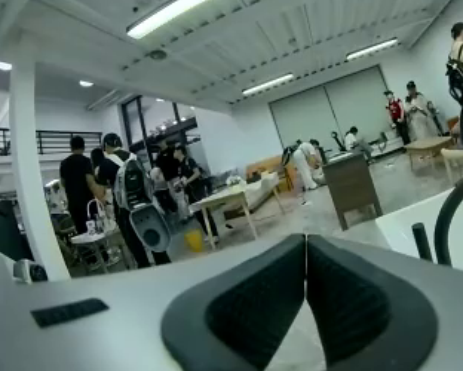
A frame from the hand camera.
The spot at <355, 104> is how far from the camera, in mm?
Approximately 4026 millimeters.
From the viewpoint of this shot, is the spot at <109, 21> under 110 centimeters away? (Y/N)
N.
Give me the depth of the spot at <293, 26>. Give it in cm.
Approximately 286.4 centimeters.
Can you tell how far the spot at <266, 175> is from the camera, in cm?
Approximately 351.2 centimeters.
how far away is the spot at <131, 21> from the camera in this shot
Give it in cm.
Approximately 219.9 centimeters.
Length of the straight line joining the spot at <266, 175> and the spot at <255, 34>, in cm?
Approximately 225.3 centimeters.
